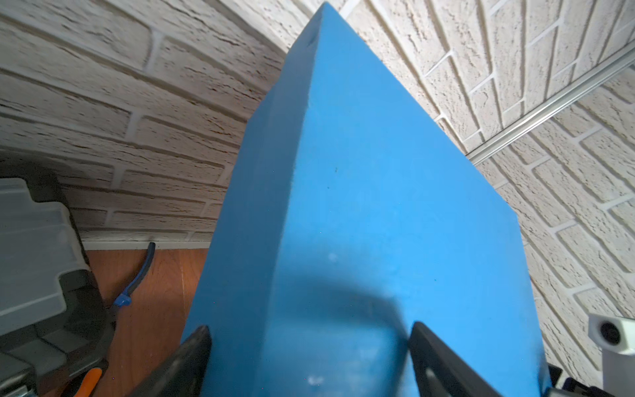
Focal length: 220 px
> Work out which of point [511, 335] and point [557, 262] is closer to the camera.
That's point [511, 335].
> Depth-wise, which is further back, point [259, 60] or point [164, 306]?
Point [164, 306] lies farther out.
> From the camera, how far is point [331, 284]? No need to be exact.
About 82 mm from the camera.
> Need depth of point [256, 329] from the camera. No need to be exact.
69 mm.
